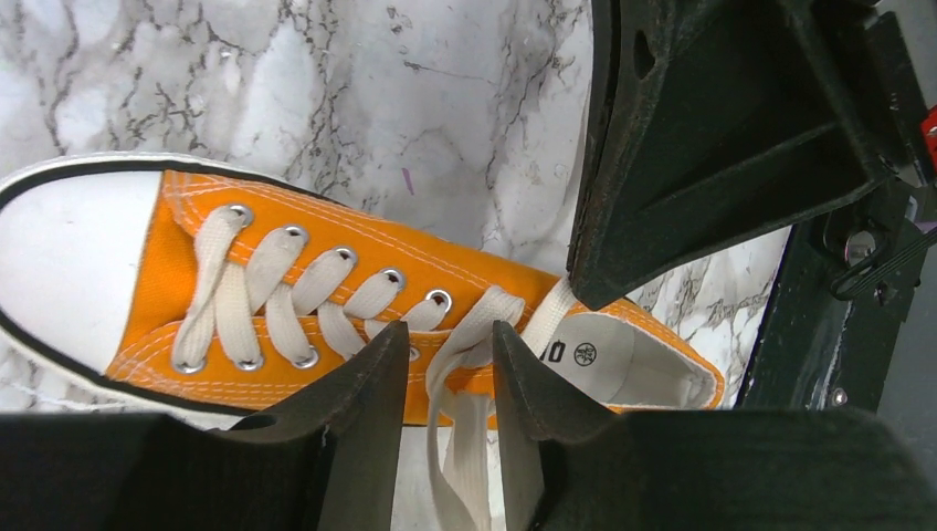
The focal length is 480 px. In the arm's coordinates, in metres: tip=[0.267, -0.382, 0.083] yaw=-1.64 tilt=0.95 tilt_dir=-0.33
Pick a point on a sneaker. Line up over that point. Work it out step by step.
Sneaker: at (200, 284)
Spot straight below the gripper: (443, 329)
Gap right in the image: about -0.071 m
Gap up in the image: about 0.015 m
Image right, in the arm's axes = (cos(yaw), sin(yaw)) = (cos(-1.64), sin(-1.64)) = (-0.069, -0.998)
Image up, in the arm's axes = (-sin(yaw), cos(yaw)) = (0.998, -0.069)
Move = gap right * image right + gap up * image up = -0.071 * (-0.069, -0.998) + 0.015 * (0.998, -0.069) = (0.020, 0.070) m
New position = tip + move = (0.267, -0.382) + (0.020, 0.070) = (0.287, -0.312) m
Length of the move = sqrt(0.020^2 + 0.070^2) = 0.073 m
Lined up already (within 0.02 m)? 0.073 >= 0.02, so no
